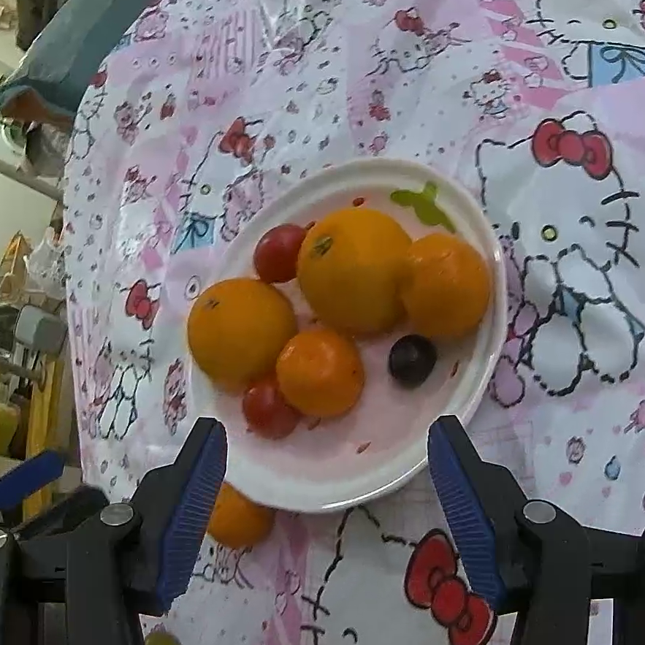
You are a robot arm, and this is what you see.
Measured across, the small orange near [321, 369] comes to 4 cm.
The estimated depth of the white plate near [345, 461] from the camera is 21 cm.
